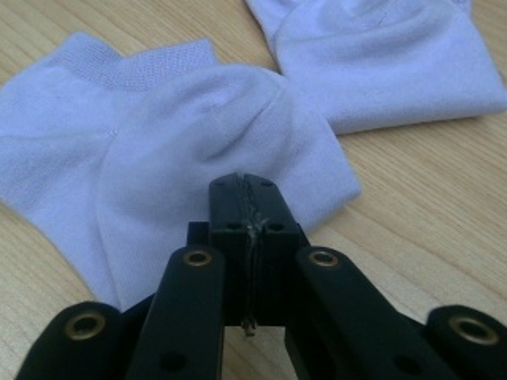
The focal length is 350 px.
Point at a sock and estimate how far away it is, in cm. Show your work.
Location: (384, 60)
Opposite edges: (281, 67), (495, 67)
Size in pixels = 495 - 281 = 214 px
Physical size: about 8.3 cm
Depth = focal length * physical size / size in pixels = 350 * 8.3 / 214 = 13.6 cm
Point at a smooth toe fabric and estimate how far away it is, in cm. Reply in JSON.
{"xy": [27, 149], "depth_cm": 11.5}
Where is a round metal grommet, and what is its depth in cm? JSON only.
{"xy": [472, 330], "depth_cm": 5.5}
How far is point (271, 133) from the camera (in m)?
0.094
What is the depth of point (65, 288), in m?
0.103
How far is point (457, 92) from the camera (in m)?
0.127
